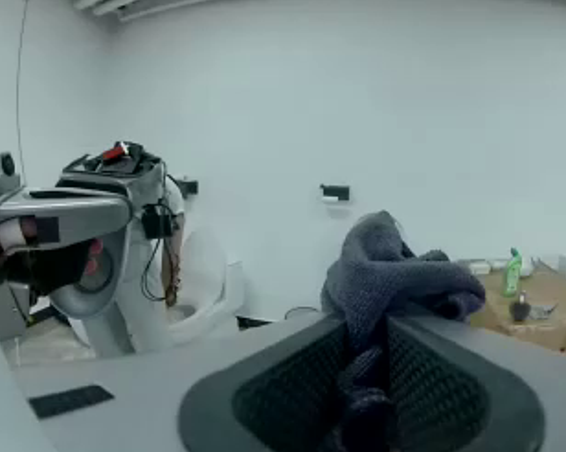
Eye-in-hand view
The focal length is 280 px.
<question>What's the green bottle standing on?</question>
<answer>It's standing on the brown surface on the right.</answer>
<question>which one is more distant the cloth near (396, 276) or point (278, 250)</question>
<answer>Looks like point (278, 250).</answer>
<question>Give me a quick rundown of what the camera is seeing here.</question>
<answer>It's a plain white-walled room with a toilet and some grey robotic equipment with cables on the left. A bunched-up dark blue-grey cloth is at the gripper in front, and a brown surface on the right has a green bottle and some other small items.</answer>
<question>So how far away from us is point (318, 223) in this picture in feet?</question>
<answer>Maybe 5.9 feet.</answer>
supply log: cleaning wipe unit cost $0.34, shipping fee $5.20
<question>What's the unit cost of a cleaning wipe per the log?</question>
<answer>$0.34</answer>
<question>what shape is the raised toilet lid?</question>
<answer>Roughly oval</answer>
